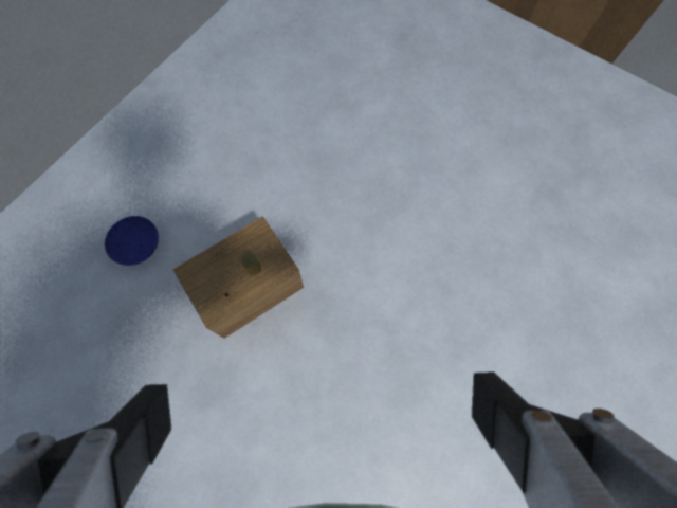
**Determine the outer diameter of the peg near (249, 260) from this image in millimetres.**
About 15 mm

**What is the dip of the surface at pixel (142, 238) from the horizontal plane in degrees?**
About 0°

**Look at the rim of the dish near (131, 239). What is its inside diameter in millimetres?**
About 59 mm

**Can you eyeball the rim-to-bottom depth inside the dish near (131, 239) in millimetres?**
About 7 mm

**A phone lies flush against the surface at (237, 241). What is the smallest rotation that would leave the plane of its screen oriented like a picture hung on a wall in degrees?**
About 90°

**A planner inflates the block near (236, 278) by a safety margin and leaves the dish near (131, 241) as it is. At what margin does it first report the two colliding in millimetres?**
About 64 mm

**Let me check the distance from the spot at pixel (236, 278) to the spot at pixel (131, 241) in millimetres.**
About 175 mm

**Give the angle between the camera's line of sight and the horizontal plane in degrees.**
About 71°

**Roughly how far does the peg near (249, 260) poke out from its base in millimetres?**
About 25 mm

